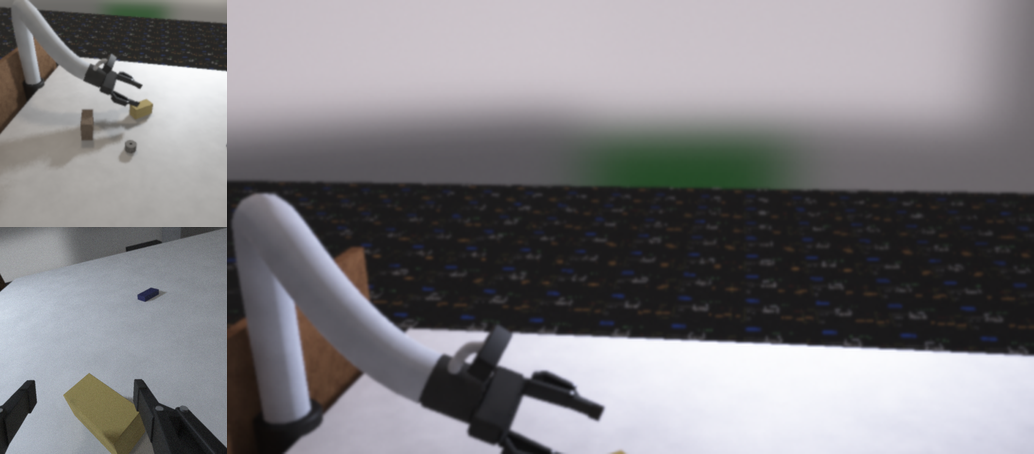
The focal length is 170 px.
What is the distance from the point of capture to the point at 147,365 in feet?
0.85

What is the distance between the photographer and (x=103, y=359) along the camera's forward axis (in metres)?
0.28

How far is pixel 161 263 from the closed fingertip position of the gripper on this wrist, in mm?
609

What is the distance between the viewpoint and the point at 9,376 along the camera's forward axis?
0.29 metres

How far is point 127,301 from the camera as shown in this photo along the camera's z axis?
1.438ft

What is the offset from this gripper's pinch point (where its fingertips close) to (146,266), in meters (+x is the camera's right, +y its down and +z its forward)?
(0.143, -0.307, 0.484)

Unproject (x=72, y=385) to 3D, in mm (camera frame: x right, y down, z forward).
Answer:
(-60, 66, 250)

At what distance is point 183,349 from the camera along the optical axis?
271 millimetres

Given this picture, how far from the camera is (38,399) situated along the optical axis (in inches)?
9.41

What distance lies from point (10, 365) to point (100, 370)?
17.8 centimetres

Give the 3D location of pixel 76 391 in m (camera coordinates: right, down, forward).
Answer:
(-0.040, 0.055, 0.186)

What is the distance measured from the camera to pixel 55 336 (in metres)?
0.37

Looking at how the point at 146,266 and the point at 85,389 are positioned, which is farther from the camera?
the point at 146,266

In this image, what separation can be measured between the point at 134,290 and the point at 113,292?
6.2 cm

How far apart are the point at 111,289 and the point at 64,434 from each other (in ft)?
1.36

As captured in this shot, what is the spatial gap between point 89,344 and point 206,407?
20.3 centimetres

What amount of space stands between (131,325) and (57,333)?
162 mm

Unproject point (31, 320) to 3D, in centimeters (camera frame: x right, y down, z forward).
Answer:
(-22.0, -5.4, 45.1)

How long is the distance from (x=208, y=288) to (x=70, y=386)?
376mm

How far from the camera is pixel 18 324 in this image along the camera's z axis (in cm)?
44.4

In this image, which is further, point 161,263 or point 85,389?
point 161,263

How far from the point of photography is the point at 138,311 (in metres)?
0.39
